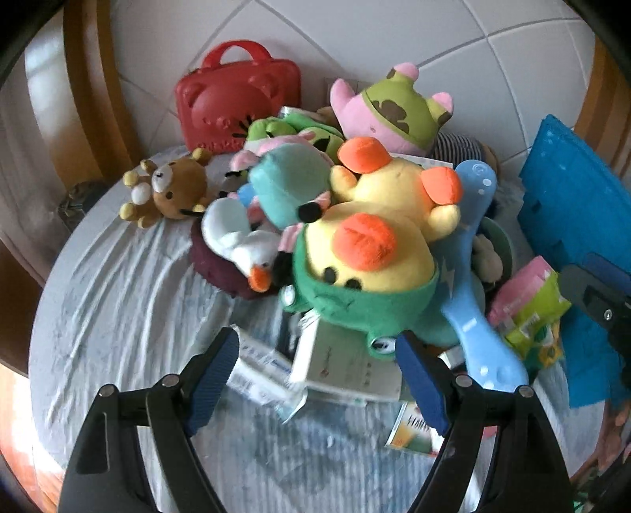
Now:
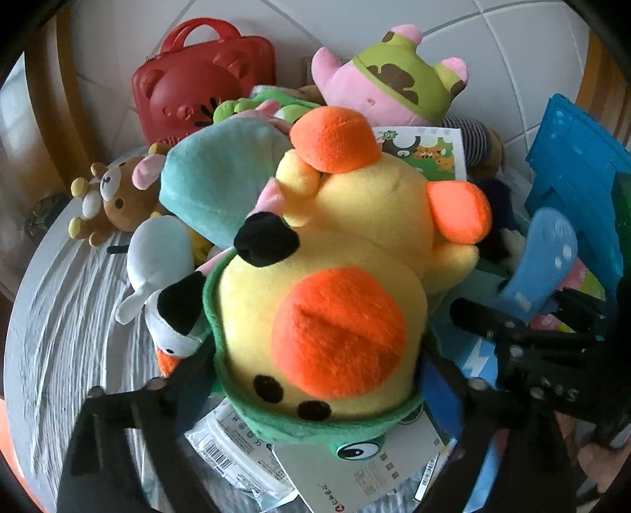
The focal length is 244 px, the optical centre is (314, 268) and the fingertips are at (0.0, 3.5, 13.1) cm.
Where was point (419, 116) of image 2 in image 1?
[410, 142]
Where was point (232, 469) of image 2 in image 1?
[254, 389]
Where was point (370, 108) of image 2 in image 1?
[372, 135]
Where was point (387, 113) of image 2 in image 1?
[384, 139]
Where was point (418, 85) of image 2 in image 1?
[409, 117]
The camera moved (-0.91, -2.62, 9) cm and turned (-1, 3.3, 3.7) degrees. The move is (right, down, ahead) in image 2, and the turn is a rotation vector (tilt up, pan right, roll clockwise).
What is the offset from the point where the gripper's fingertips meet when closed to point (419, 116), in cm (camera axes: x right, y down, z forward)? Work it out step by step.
Match in image 1: (410, 142)
Lens distortion: too large to triangulate
Depth by eye ≈ 21.8 cm
Right of the camera ≈ 11.9 cm
Down from the camera ≈ -17.2 cm
Offset = (right, down, depth) - fingertips = (11.9, -17.2, 21.8) - (0.0, 3.5, 13.1) = (11.9, -20.7, 8.7) cm
Between the fingers? no
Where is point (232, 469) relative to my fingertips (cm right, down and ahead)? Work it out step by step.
Match in image 1: (254, 389)
Lens distortion: too large to triangulate
Depth by eye ≈ 13.9 cm
Right of the camera ≈ -6.8 cm
Down from the camera ≈ 16.4 cm
Offset = (right, down, depth) - fingertips = (-6.8, 16.4, 13.9) - (0.0, 3.5, 13.1) = (-6.8, 12.9, 0.8) cm
Between the fingers? no
